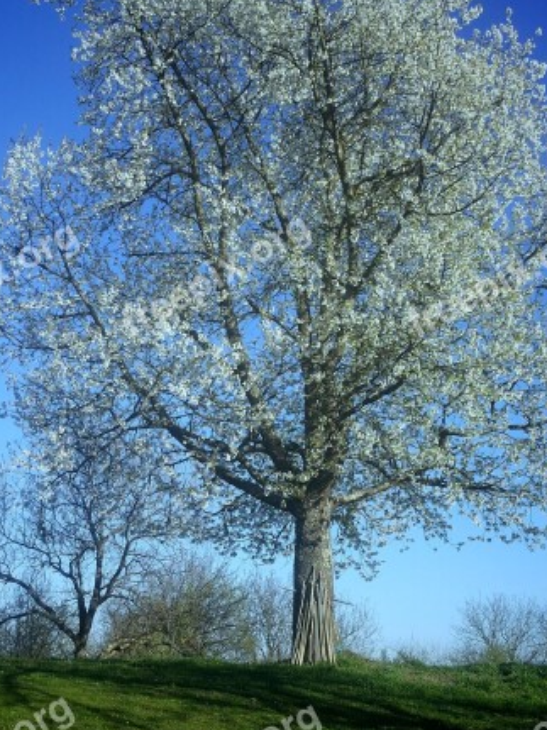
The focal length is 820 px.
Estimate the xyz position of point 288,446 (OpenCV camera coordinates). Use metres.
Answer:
(0.43, 2.27, 23.06)

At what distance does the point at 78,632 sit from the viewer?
38.4 meters

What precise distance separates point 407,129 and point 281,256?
19.0ft

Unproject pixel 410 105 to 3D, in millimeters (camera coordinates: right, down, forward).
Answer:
(3977, -7513, 23504)

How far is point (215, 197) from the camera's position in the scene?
2320 centimetres

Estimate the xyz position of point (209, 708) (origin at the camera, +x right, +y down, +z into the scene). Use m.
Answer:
(-1.26, 6.70, 16.25)

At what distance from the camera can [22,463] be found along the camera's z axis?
70.8 feet

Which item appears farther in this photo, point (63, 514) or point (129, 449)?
point (63, 514)

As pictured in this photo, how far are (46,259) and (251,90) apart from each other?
7914 mm

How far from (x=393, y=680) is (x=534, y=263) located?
12.4 meters

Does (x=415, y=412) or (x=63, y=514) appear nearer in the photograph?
(x=415, y=412)

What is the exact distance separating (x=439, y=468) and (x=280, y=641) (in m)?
37.9

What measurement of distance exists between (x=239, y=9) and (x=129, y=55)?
3463mm

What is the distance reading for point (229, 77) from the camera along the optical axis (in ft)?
80.0

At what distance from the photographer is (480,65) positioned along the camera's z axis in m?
23.8

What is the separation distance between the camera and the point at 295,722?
15.1 m

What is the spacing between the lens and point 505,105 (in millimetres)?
24301

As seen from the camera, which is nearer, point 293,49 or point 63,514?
point 293,49

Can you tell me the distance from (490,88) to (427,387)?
32.8 ft

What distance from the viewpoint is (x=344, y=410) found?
21688 mm

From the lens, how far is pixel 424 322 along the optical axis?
2081cm
